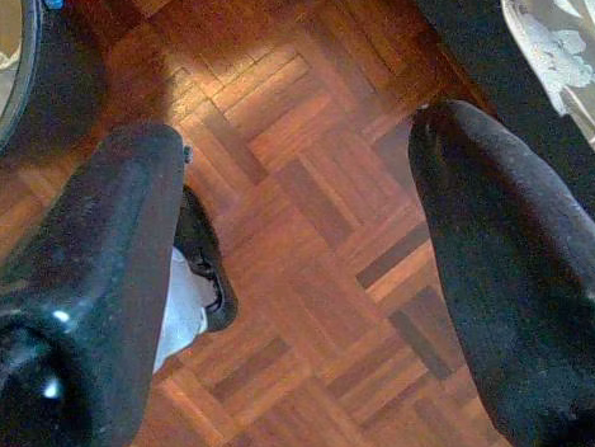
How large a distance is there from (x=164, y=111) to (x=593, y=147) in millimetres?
472

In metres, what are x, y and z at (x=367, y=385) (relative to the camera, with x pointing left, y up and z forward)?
(-0.094, -0.217, 0.710)

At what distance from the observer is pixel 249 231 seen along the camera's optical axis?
66.5cm

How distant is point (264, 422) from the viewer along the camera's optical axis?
0.71m

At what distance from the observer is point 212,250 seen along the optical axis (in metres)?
0.64

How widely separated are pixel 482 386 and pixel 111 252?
56mm

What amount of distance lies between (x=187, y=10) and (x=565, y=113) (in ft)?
1.43

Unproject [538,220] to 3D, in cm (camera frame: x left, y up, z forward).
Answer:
(-3.0, 0.0, 6.4)

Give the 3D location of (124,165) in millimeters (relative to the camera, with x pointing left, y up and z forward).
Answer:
(25, 8, 72)

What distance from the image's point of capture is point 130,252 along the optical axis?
0.06 metres

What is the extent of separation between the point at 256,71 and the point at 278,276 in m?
0.26

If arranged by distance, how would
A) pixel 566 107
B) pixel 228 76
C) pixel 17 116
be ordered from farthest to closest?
1. pixel 228 76
2. pixel 566 107
3. pixel 17 116

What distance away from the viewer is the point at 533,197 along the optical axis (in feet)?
0.22

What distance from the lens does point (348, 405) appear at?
714mm

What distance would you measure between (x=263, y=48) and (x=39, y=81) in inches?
12.41

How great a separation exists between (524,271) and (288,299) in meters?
0.63

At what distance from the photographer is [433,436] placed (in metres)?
0.73

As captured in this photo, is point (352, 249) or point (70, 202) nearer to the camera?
point (70, 202)

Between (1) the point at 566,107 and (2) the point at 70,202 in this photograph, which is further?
(1) the point at 566,107

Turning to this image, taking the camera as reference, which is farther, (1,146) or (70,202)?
(1,146)

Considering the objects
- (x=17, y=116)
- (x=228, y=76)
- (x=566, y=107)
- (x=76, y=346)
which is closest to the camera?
(x=76, y=346)

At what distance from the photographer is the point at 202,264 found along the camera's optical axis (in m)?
0.61

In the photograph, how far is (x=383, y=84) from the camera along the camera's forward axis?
2.087 ft
